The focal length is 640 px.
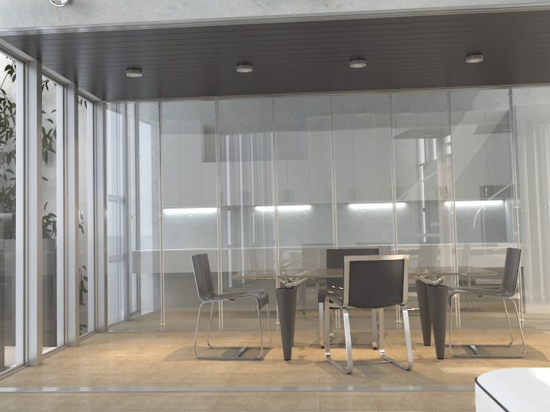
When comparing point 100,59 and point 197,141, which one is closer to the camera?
point 100,59

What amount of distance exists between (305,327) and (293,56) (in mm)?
3132

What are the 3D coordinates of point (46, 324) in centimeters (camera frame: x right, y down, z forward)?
(-217, 113, 608)

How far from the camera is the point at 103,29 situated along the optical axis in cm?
480

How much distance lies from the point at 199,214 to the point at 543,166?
12.8ft

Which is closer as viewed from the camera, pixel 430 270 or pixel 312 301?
pixel 430 270

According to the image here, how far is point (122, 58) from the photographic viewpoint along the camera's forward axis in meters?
5.66

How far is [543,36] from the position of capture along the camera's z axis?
212 inches

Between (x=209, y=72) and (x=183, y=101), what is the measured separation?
129cm

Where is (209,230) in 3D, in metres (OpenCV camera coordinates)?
(-0.75, 0.28, 7.42)

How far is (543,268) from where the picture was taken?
282 inches

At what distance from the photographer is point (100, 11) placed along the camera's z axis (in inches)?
186

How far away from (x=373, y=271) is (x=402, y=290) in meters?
0.31

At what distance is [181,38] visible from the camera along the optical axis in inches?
202

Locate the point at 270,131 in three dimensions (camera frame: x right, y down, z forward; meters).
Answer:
(-0.05, -0.86, 7.38)

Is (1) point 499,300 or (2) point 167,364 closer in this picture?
(2) point 167,364

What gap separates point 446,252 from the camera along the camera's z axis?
7259 millimetres

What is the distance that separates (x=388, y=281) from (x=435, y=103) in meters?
2.96

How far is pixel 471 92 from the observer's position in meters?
7.29

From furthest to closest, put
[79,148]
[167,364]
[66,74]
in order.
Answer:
1. [79,148]
2. [66,74]
3. [167,364]

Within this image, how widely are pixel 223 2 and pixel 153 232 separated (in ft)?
11.3

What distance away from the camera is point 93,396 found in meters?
4.52

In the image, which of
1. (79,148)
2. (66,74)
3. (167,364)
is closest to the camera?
(167,364)
